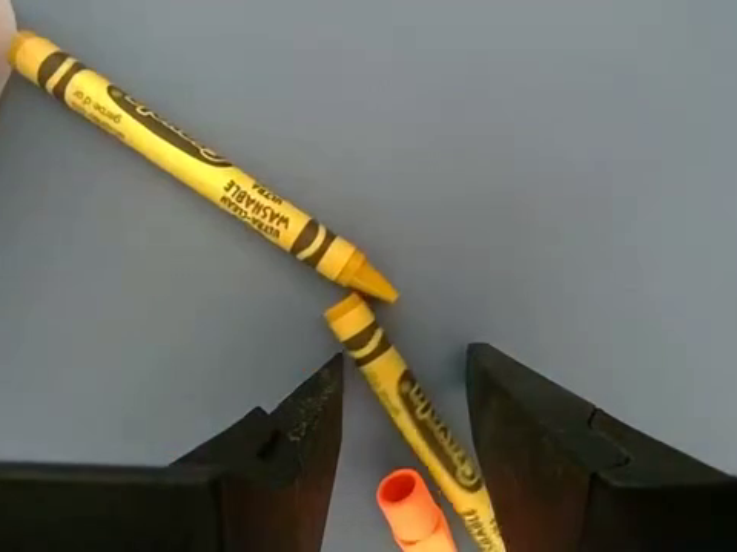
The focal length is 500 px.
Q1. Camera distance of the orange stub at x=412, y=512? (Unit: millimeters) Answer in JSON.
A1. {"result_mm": 98}

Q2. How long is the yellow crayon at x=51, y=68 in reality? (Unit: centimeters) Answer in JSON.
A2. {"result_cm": 9.2}

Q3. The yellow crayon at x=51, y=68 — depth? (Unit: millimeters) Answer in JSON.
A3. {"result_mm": 97}

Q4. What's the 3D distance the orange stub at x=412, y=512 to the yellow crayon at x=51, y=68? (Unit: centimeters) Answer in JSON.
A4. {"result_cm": 11.3}

